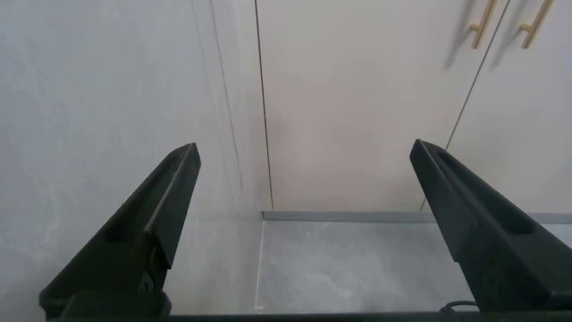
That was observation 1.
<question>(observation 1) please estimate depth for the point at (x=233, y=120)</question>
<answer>Roughly 457 mm</answer>
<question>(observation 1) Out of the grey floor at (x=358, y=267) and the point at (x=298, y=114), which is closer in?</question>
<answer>The point at (x=298, y=114)</answer>
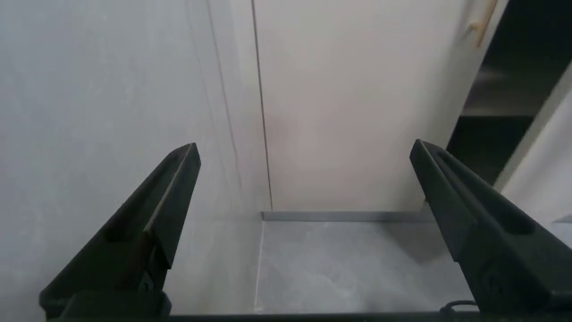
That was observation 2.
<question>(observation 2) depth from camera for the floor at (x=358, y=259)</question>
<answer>Roughly 804 mm</answer>
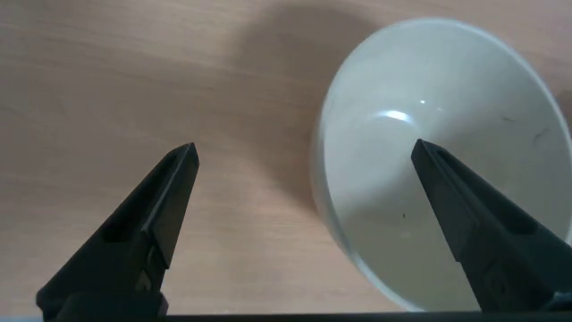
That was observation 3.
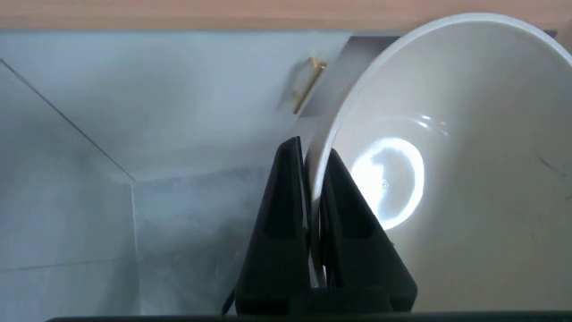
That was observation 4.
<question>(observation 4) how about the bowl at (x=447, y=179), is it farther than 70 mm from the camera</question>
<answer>Yes</answer>
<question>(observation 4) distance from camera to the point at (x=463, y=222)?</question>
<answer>Roughly 164 mm</answer>
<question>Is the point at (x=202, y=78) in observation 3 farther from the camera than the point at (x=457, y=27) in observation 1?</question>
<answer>No</answer>
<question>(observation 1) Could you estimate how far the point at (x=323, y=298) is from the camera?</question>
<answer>Roughly 733 mm</answer>
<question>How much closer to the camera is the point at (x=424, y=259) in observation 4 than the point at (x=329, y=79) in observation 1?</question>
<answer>380 mm</answer>
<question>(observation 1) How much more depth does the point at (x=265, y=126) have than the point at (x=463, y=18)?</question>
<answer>Roughly 150 mm</answer>
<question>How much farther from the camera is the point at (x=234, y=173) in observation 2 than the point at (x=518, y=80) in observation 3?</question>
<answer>338 mm</answer>
